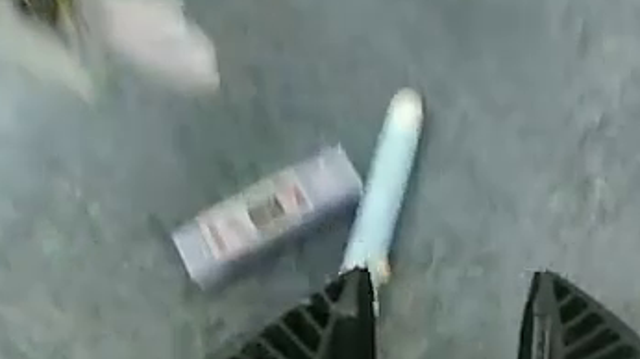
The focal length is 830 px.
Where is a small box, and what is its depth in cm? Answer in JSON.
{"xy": [313, 189], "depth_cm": 28.0}
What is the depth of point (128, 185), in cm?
28.1
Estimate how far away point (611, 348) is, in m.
0.109
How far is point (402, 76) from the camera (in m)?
0.301
